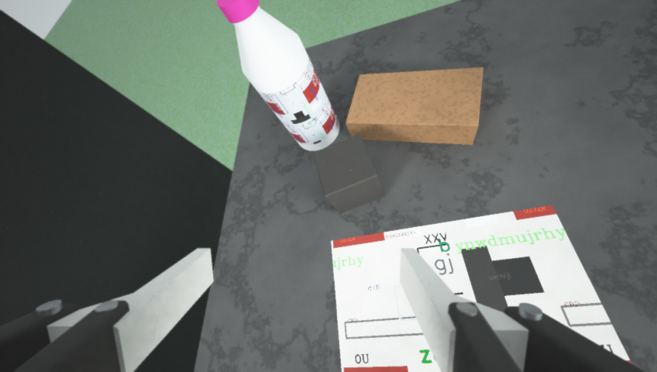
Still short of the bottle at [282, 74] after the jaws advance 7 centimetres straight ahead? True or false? true
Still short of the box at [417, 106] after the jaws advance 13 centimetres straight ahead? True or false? true
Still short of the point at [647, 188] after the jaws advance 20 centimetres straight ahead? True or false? false
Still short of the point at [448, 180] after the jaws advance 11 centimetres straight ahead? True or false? true
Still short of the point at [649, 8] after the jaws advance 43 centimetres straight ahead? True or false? false
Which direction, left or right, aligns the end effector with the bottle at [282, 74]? left
